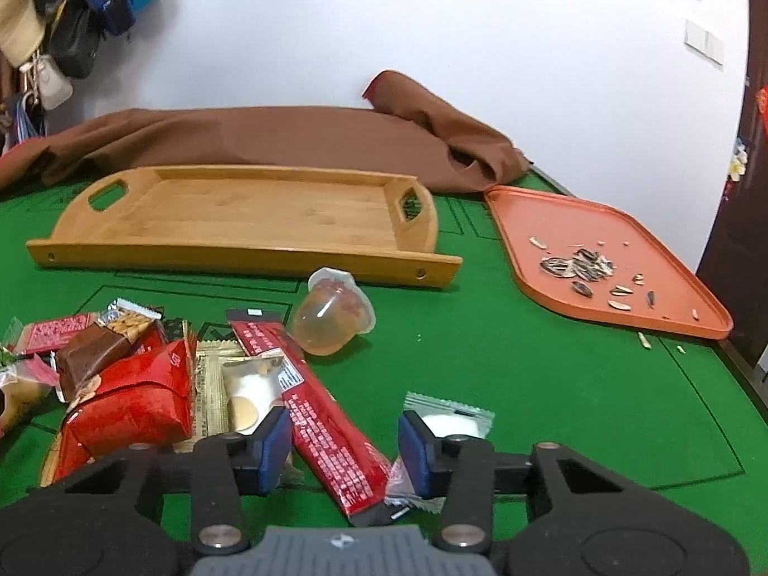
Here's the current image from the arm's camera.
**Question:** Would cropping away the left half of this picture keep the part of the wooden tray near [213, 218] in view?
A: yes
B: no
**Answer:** B

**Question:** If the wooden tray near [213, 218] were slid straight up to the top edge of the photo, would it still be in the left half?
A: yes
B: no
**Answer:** A

